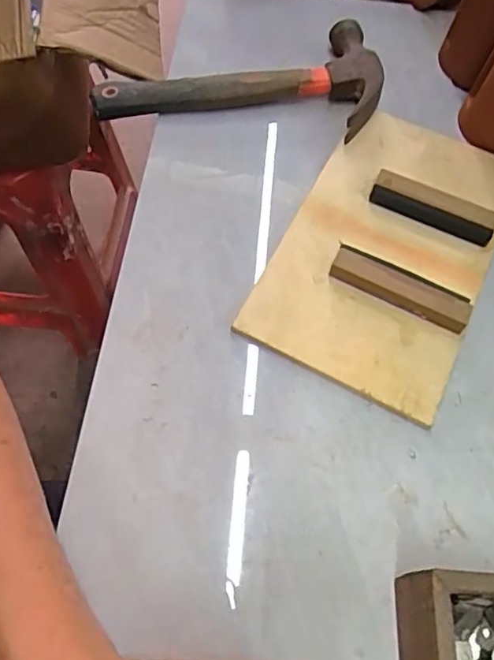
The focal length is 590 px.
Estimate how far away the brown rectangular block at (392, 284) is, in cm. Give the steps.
Edge pixels: (334, 259), (468, 321)
Physical size ≈ 10.4 cm
Size in the image = √((468 − 334)² + (321 − 259)²) = 148 px
Distance = focal length × physical size ÷ size in the image = 590 × 10.4 ÷ 148 = 41.5 cm
